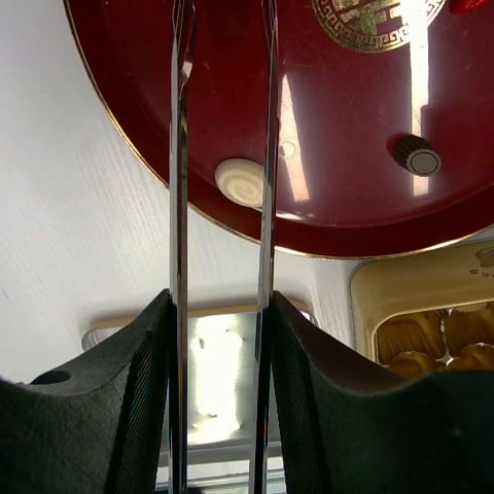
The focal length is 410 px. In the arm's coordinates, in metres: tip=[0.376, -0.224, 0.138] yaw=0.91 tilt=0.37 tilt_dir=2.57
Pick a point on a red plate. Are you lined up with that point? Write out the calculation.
Red plate: at (471, 82)
Going straight down, the gripper lands at: (227, 193)
Error right in the picture: about 0.132 m
Error up in the picture: about 0.063 m
Picture right, in the arm's axes = (cos(yaw), sin(yaw)) = (cos(0.91), sin(0.91)) = (0.614, 0.790)
Picture up, in the arm's axes = (-sin(yaw), cos(yaw)) = (-0.790, 0.614)
Move = error right * picture right + error up * picture up = 0.132 * (0.614, 0.790) + 0.063 * (-0.790, 0.614) = (0.031, 0.143) m
New position = tip + move = (0.376, -0.224) + (0.031, 0.143) = (0.407, -0.081) m
Length of the move = sqrt(0.031^2 + 0.143^2) = 0.146 m
Lined up (within 0.02 m)? 0.146 >= 0.02, so no
